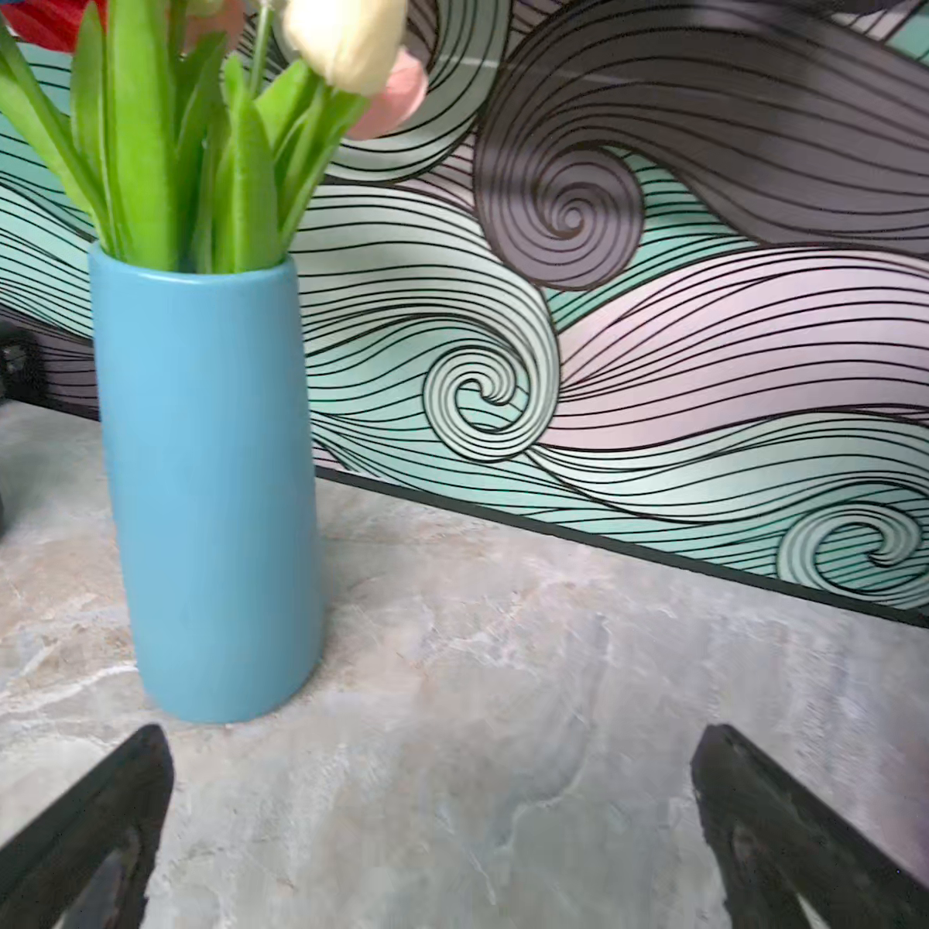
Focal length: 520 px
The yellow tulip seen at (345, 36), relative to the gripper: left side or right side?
Left
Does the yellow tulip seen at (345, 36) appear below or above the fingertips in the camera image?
Above
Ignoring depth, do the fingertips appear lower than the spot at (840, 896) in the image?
No
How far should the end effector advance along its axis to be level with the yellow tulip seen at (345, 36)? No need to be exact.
12 cm
